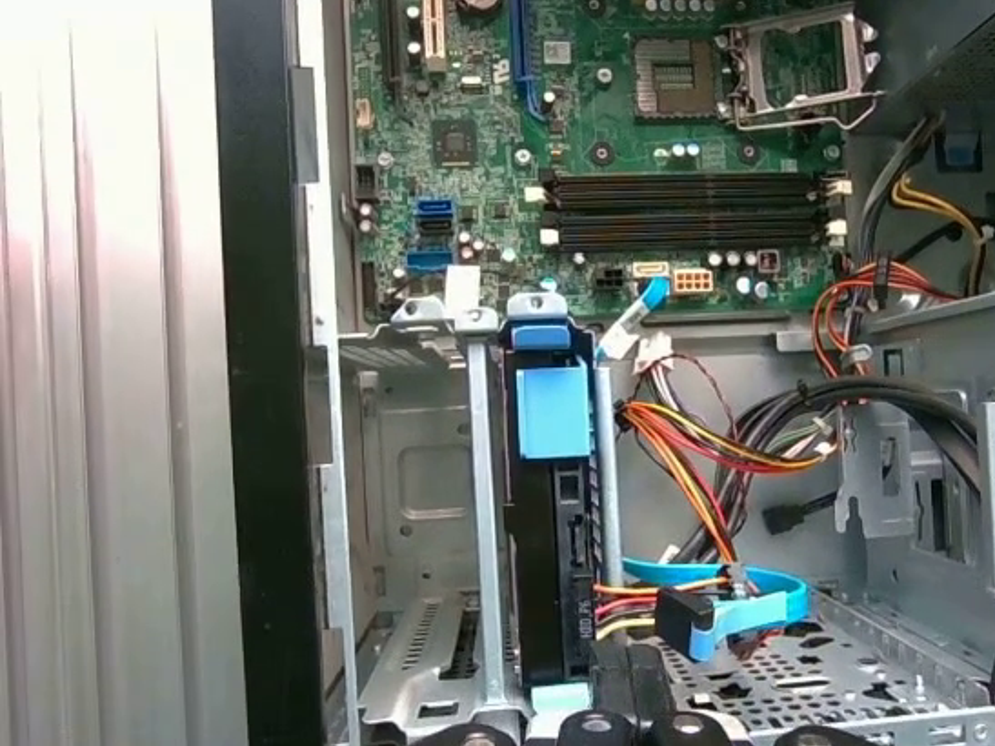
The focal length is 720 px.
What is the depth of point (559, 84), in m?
0.356
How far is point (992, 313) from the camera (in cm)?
26.4
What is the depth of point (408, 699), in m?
0.224
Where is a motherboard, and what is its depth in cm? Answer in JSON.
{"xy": [555, 139], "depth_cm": 35.5}
